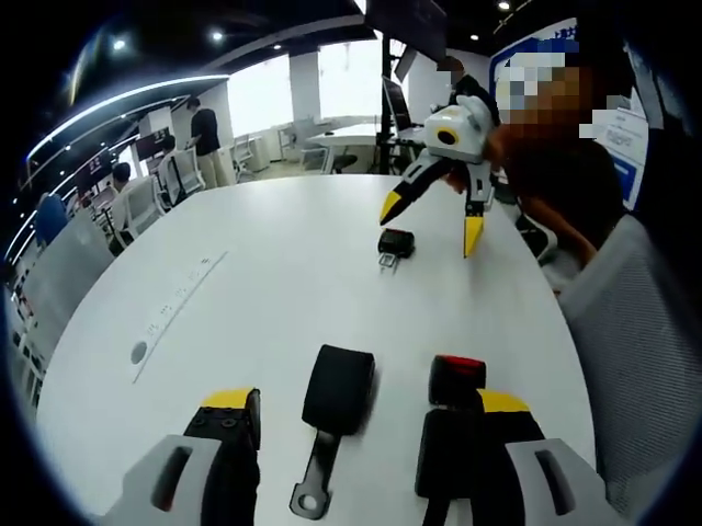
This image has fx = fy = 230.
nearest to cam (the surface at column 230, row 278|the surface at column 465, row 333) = surface at column 465, row 333
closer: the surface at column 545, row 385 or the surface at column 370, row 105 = surface at column 545, row 385
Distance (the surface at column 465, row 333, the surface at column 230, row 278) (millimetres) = 336
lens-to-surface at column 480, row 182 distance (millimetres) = 244
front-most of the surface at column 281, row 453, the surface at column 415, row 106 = surface at column 281, row 453
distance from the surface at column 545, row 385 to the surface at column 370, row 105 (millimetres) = 4450
